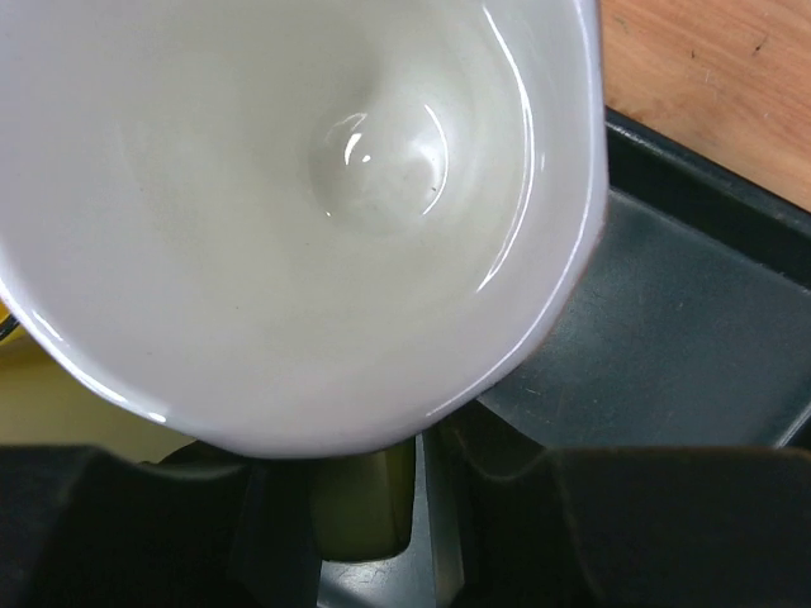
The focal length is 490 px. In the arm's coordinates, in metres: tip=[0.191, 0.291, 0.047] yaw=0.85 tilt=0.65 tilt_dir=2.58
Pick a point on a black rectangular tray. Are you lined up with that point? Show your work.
Black rectangular tray: at (679, 341)
Going straight down, the gripper lands at: (380, 365)
Error right in the picture ≈ 0.100 m
Error up in the picture ≈ 0.001 m
Picture right, in the arm's axes = (cos(yaw), sin(yaw)) = (cos(0.85), sin(0.85)) = (0.660, 0.751)
Picture up, in the arm's axes = (-sin(yaw), cos(yaw)) = (-0.751, 0.660)
Move = error right * picture right + error up * picture up = 0.100 * (0.660, 0.751) + 0.001 * (-0.751, 0.660) = (0.065, 0.076) m
Target = tip + move = (0.191, 0.291) + (0.065, 0.076) = (0.256, 0.367) m
Length of the move = sqrt(0.065^2 + 0.076^2) = 0.100 m
Lined up (within 0.02 m)? 0.100 >= 0.02, so no
